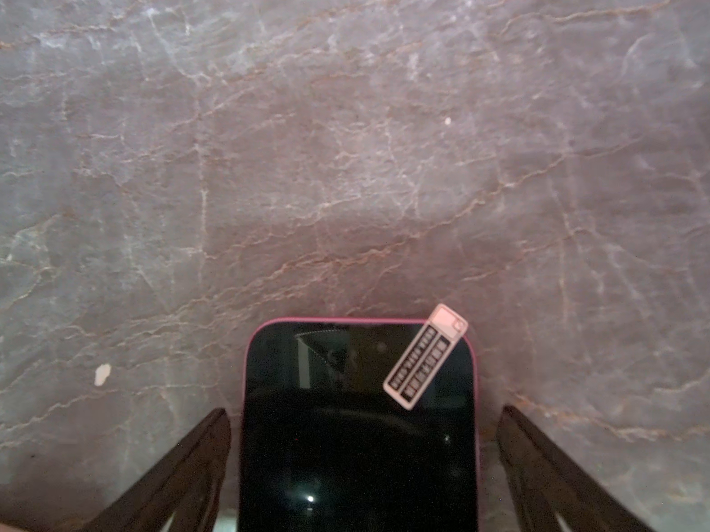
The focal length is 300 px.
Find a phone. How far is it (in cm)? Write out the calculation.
Location: (350, 461)
Edge pixels: (242, 425), (475, 425)
Apparent span = 475 − 242 = 233 px
Physical span ≈ 6.9 cm
Depth = focal length × physical span ÷ apparent span = 300 × 6.9 ÷ 233 = 8.9 cm
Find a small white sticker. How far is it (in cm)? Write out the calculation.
Location: (422, 358)
Edge pixels: (394, 399), (455, 312)
Apparent span = √((455 − 394)² + (399 − 312)²) = 106 px
Physical span ≈ 3.0 cm
Depth = focal length × physical span ÷ apparent span = 300 × 3.0 ÷ 106 = 8.5 cm
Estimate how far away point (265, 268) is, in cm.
10.9
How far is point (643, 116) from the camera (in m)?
0.11
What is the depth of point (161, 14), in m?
0.12
